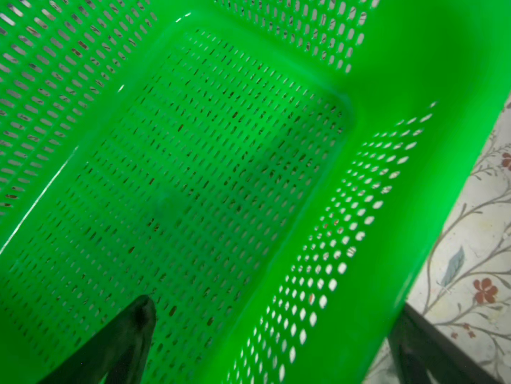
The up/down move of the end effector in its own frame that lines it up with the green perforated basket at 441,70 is 77mm up.
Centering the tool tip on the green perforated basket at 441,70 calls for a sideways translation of 83mm to the right.
